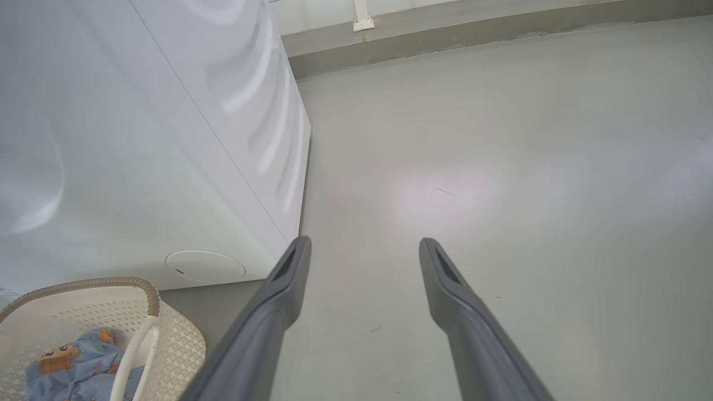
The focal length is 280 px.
(1) Camera distance of the surface at (512, 192)? I need it in meters. Reply in plain English.
Solution: Close to 0.462 m.
(2) is the surface at (514, 205) behind the surface at (233, 104) depth-wise
True or false?
Solution: True.
(3) Please compute the straight-line distance between the surface at (512, 192) and the surface at (233, 104). I need it in meters. Reply in plain English.
Solution: They're about 0.448 m apart.
(4) checking depth order, the surface at (158, 177) or the surface at (395, 223) nearer the camera? Reply in plain English.
Solution: It's the surface at (158, 177).
